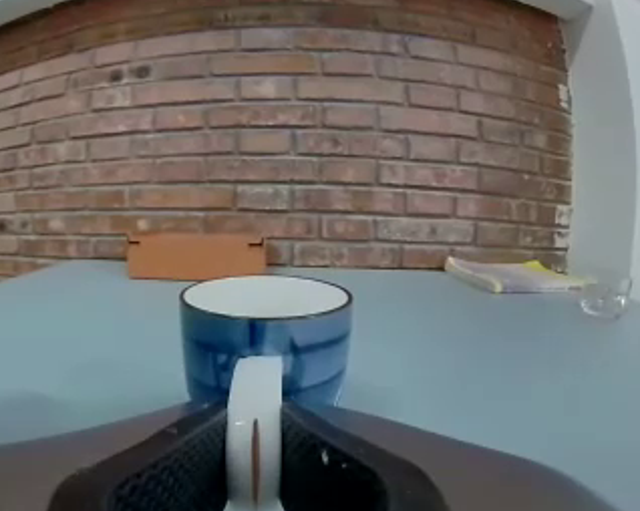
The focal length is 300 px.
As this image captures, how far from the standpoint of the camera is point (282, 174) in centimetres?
61.2

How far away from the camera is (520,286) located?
508 mm

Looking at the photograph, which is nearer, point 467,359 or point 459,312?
point 467,359

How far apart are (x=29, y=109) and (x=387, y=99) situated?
87.7 cm

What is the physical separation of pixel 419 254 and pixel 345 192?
0.693 feet

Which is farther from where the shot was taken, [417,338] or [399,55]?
[399,55]

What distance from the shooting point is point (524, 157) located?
662 mm

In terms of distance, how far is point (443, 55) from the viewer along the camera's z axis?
607 millimetres

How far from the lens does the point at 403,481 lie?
0.204ft

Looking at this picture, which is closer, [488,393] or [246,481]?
[246,481]

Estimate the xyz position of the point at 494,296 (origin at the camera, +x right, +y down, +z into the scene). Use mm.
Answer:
(287, 66, 485)

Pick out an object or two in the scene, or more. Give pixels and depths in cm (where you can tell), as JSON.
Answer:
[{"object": "flat cardboard box", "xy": [196, 258], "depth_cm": 46.7}, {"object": "small clear glass", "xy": [604, 292]}, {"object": "brick wall", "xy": [244, 123], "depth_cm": 58.6}, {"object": "blue cup", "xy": [264, 326], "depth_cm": 10.9}]

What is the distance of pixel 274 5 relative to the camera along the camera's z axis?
550mm

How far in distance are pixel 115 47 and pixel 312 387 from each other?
0.813m

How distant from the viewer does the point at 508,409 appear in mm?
199

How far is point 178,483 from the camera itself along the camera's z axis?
0.065 meters

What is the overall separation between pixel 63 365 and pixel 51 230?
1.963ft

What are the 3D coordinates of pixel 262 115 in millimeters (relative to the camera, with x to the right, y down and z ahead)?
(-111, -291, 588)
